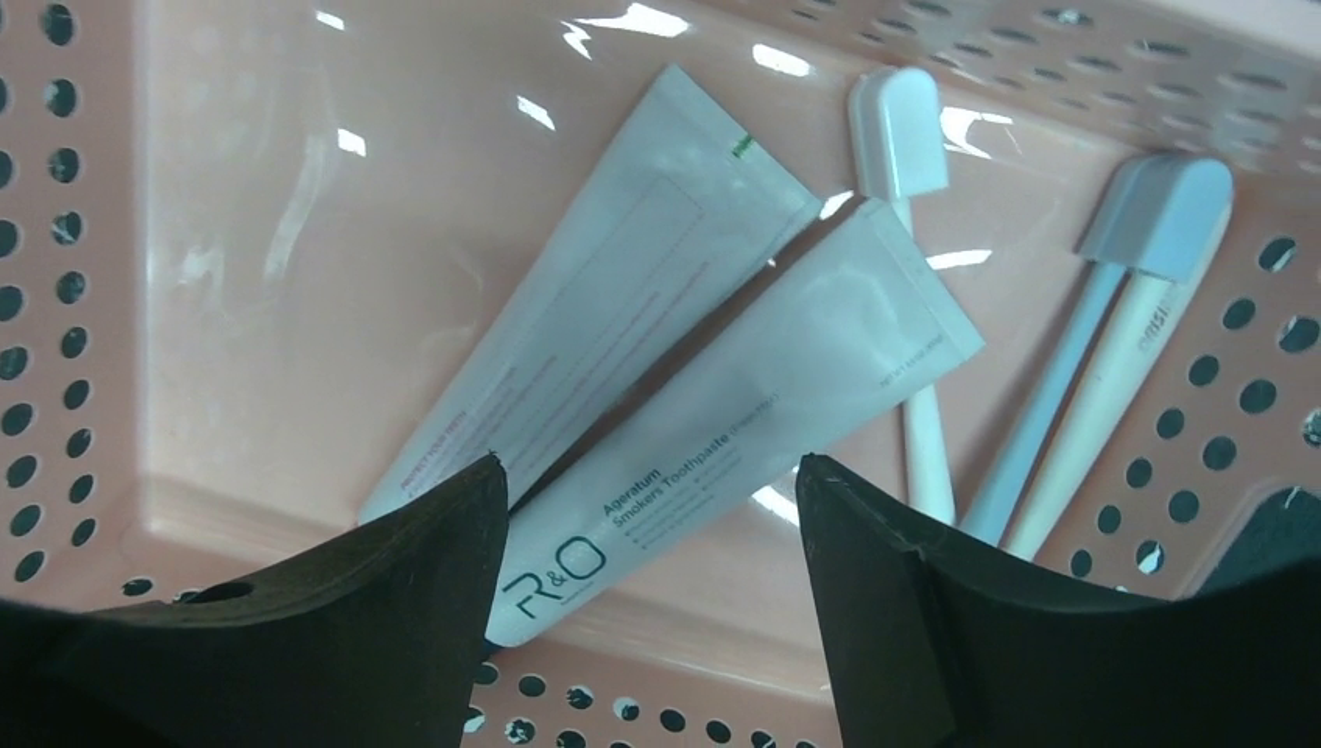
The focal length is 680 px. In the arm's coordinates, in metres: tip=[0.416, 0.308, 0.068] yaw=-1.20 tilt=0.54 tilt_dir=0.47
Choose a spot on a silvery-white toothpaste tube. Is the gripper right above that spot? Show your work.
Silvery-white toothpaste tube: pixel (856, 331)
Going straight down, the gripper lands at: (636, 409)
Error right in the picture: about 0.055 m
Error up in the picture: about 0.023 m
Picture right, in the arm's axes = (cos(yaw), sin(yaw)) = (cos(-1.20), sin(-1.20)) = (0.362, -0.932)
Picture up, in the arm's axes = (-sin(yaw), cos(yaw)) = (0.932, 0.362)
Move = error right * picture right + error up * picture up = 0.055 * (0.362, -0.932) + 0.023 * (0.932, 0.362) = (0.041, -0.043) m
Target = tip + move = (0.416, 0.308) + (0.041, -0.043) = (0.457, 0.265) m
Distance to move = sqrt(0.041^2 + (-0.043)^2) = 0.059 m
Lined up (within 0.02 m)? 0.059 >= 0.02, so no
